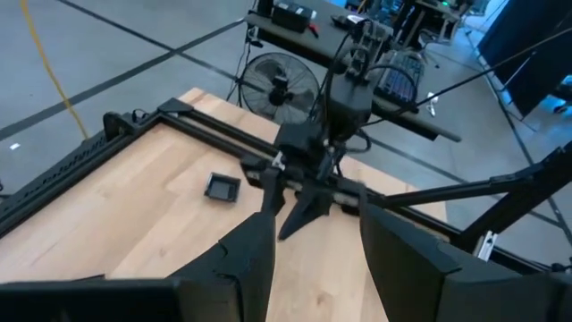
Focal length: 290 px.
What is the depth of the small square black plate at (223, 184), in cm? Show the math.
True size ≈ 6.2 cm
Edges: (206, 183), (238, 191)
Size in the image = √((238 - 206)² + (191 - 183)²) = 33 px
Depth = focal length · true size / size in the image = 290 · 6.2 / 33 = 54.5 cm
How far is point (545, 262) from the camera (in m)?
1.96
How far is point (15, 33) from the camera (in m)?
2.13
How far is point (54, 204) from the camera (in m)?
0.46
